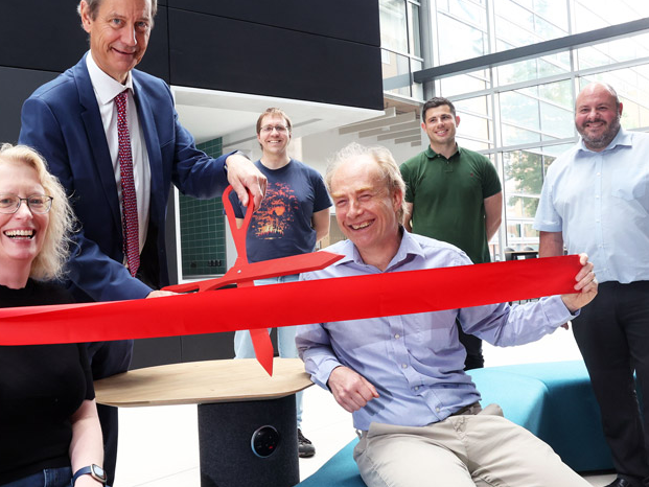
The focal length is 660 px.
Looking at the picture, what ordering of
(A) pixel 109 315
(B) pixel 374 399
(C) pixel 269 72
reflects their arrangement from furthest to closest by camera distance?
(C) pixel 269 72, (B) pixel 374 399, (A) pixel 109 315

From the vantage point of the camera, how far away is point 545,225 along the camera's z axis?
287 centimetres

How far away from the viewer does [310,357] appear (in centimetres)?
170

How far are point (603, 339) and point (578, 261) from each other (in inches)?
51.3

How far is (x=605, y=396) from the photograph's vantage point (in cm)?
267

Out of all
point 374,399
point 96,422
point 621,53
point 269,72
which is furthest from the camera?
point 621,53

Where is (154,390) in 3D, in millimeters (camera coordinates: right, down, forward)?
(-480, 413, 1816)

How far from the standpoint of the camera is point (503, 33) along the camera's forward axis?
1144cm

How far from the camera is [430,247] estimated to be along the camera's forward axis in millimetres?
1882

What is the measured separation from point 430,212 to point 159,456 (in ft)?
6.46

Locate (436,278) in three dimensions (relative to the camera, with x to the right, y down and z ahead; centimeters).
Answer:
(21, 7, 129)

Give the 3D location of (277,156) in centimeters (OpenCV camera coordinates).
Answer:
(-26, -48, 361)

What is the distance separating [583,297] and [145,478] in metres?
2.24

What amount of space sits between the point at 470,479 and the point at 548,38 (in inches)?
421

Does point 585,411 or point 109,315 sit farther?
point 585,411

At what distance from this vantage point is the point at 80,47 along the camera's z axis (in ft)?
16.6

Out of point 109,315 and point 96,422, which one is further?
point 96,422

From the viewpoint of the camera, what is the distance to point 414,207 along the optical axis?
3835 millimetres

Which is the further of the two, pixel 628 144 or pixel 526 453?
pixel 628 144

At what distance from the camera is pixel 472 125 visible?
1125cm

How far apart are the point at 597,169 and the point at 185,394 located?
6.00 feet

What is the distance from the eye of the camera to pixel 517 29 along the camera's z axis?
454 inches

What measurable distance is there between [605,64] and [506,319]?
943 centimetres
